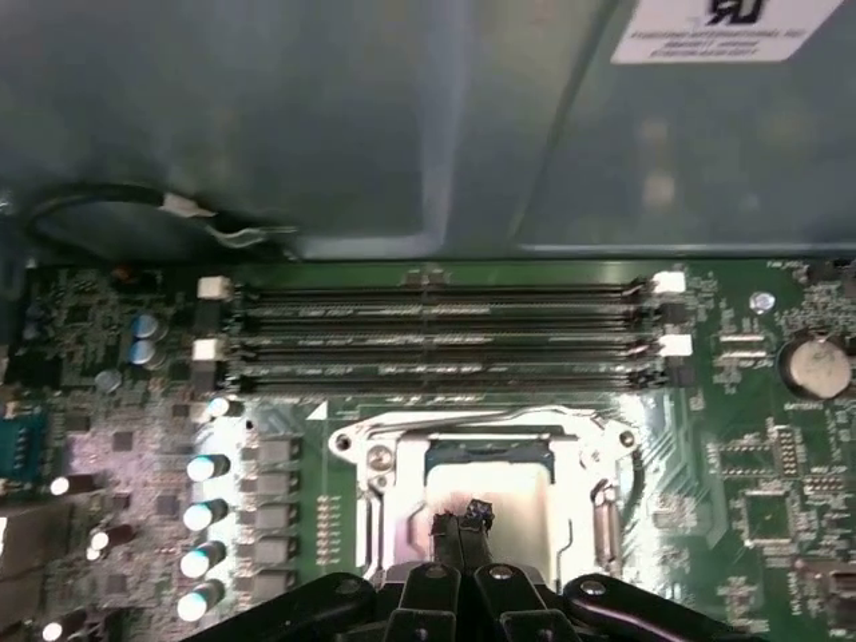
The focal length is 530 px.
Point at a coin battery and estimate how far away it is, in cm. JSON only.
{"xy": [813, 364], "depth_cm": 17.9}
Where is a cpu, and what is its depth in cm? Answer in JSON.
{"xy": [516, 492], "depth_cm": 16.9}
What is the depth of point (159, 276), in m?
0.191
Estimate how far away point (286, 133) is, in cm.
11.6
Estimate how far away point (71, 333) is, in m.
0.187
